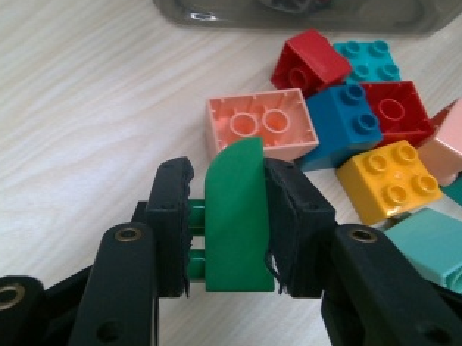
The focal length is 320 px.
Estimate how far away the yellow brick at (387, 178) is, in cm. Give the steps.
Actual size ≈ 3.1 cm
Opposite edges: (376, 148), (400, 212)
Size in the image = sqrt((400 - 376)^2 + (212 - 148)^2) = 68 px
Depth = focal length * actual size / size in the image = 320 * 3.1 / 68 = 14.6 cm
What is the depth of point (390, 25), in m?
0.20
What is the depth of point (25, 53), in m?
0.19
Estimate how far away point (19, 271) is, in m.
0.14
